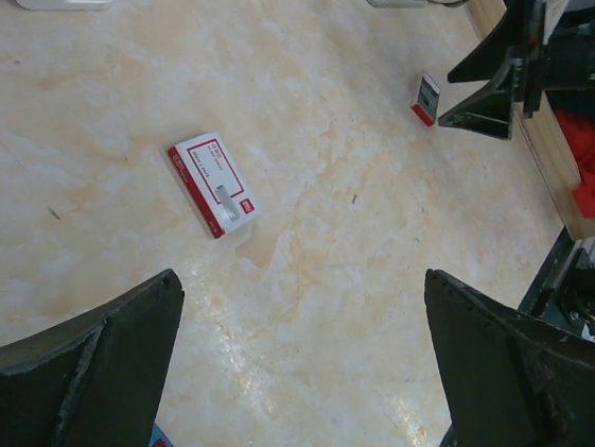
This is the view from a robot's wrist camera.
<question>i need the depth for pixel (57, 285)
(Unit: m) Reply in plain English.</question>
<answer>The depth of pixel (57, 285) is 0.221 metres.</answer>
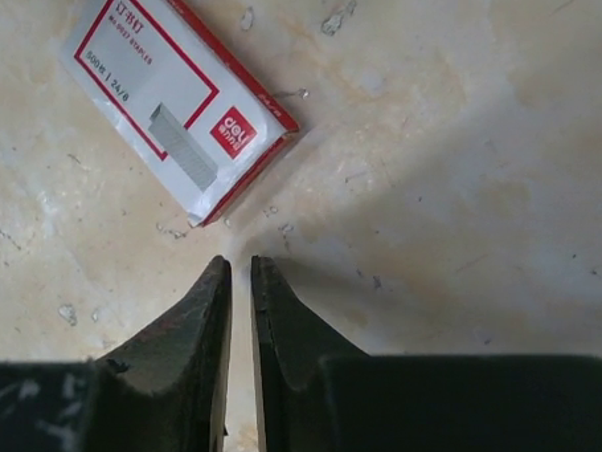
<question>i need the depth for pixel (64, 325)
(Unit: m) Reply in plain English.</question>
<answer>The depth of pixel (64, 325) is 0.196 metres.</answer>
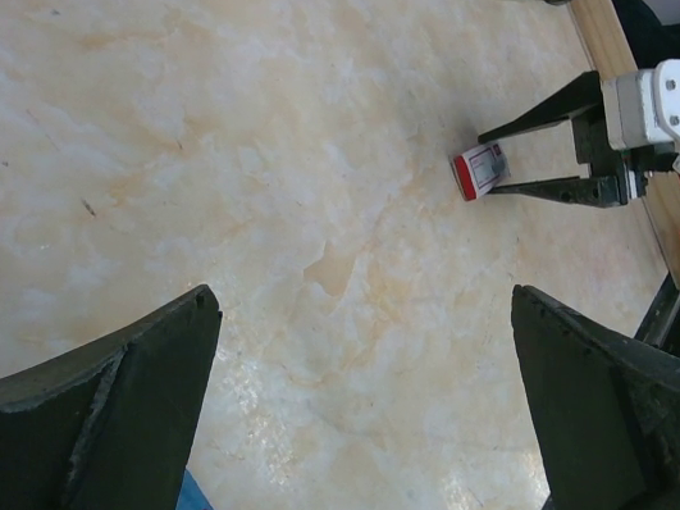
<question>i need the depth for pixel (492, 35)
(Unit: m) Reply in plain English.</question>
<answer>The depth of pixel (492, 35) is 0.514 metres.</answer>
